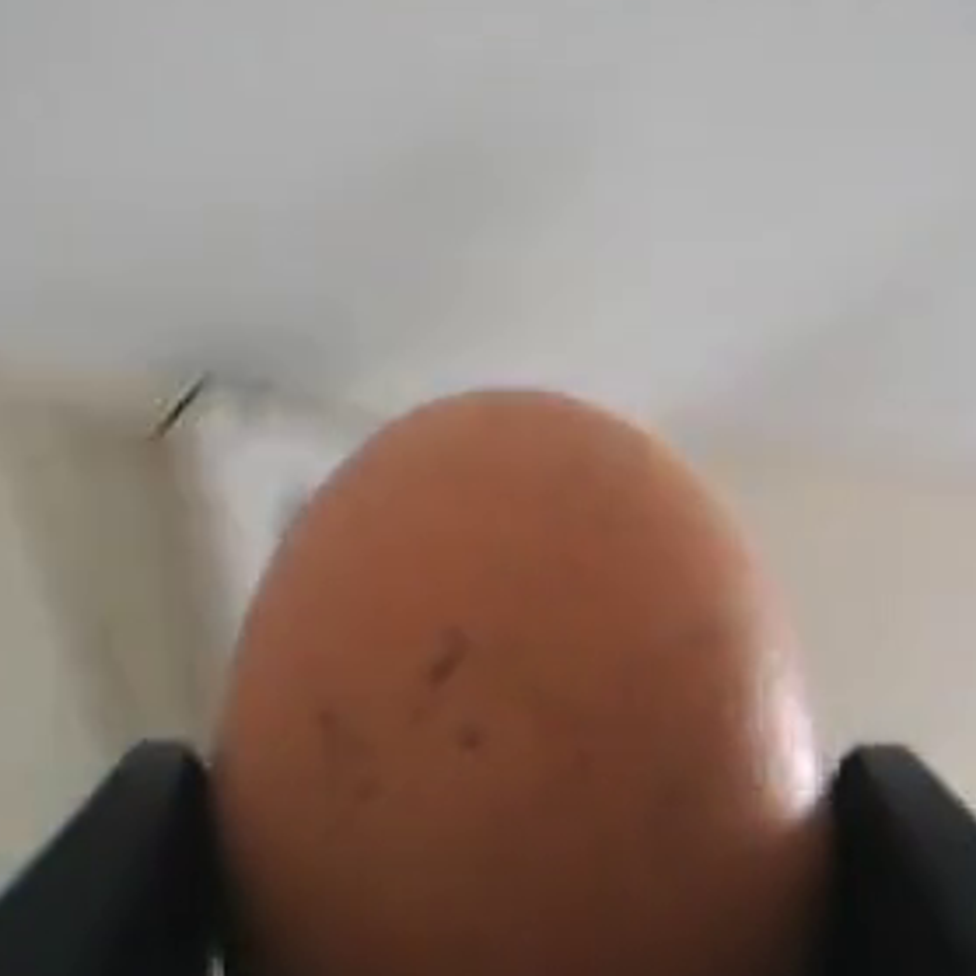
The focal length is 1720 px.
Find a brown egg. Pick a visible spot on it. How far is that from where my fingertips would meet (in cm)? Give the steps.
Where the fingertips would meet: pixel (526, 869), depth ~ 12.0 cm
Brown egg: pixel (519, 778), depth ~ 9.6 cm
Forward = object depth - fingertip depth = 9.6 - 12.0 = -2.4 cm
Right of the fingertips ~ 0.0 cm
Down from the fingertips ~ -1.1 cm
Straight-line distance = sqrt(forward**2 + right**2 + down**2) = sqrt((-2.4)**2 + 0.0**2 + (-1.1)**2) = 2.6 cm
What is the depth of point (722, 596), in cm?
10.7
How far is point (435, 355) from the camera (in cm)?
64.4
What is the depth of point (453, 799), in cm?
9.6
